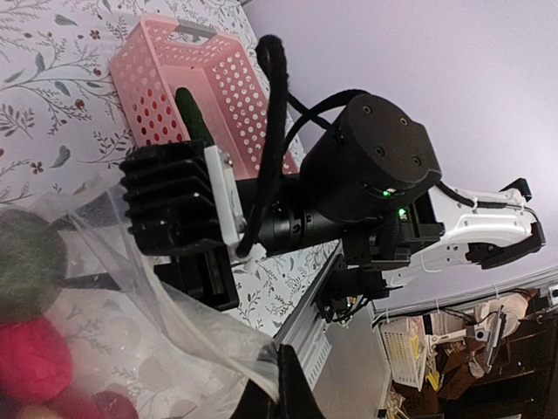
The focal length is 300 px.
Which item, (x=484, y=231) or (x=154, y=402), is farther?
(x=484, y=231)

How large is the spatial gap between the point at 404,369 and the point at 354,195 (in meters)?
0.974

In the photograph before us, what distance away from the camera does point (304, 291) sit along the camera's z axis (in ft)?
1.750

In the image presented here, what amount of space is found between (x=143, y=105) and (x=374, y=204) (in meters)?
0.252

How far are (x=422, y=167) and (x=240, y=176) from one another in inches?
13.45

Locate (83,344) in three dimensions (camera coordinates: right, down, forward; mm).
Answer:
(-156, 112, 188)

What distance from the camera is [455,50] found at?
0.550 meters

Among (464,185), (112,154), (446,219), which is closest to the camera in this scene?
(446,219)

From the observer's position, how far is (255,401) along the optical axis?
0.062m

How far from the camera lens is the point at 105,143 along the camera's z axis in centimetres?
27.2

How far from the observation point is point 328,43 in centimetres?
68.0

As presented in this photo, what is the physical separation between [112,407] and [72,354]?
0.054 m

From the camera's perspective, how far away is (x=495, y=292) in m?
0.649

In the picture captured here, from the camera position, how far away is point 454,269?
2.315 ft

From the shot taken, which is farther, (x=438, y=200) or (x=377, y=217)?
(x=438, y=200)

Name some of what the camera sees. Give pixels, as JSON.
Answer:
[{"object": "green plastic cucumber", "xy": [193, 122]}]

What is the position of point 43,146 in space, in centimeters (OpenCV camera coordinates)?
(-21.2, -5.4, 21.0)

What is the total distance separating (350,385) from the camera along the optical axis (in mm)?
583
